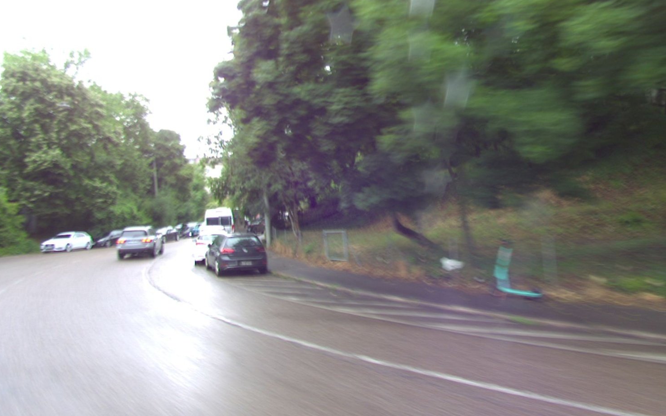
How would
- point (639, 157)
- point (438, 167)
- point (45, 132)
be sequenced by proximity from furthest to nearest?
1. point (45, 132)
2. point (639, 157)
3. point (438, 167)

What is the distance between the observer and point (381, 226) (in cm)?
2424

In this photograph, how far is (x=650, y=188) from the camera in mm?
17574

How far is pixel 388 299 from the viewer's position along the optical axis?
34.3 ft

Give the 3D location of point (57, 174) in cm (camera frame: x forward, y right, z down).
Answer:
(3664, -2205, -256)

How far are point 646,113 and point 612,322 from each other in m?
4.45

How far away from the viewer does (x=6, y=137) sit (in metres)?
36.2

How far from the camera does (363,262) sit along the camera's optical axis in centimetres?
1461

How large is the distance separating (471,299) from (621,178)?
13483 millimetres

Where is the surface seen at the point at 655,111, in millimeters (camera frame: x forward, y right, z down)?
(8998, 6473, -1888)

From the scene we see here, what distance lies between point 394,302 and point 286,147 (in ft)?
15.6

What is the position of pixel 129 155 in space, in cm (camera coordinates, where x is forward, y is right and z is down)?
(5298, -2355, -587)

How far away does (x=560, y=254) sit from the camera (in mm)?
12443

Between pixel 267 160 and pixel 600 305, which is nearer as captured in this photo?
pixel 600 305

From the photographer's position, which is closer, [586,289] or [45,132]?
[586,289]

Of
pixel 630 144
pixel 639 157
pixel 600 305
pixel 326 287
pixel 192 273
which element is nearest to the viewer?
pixel 600 305

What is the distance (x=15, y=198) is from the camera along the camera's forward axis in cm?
3589

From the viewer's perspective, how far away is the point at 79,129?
39.0m

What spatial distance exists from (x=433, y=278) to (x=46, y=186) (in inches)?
1471

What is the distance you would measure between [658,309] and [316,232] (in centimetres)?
2067

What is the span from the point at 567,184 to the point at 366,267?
691 centimetres

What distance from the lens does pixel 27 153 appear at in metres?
37.8
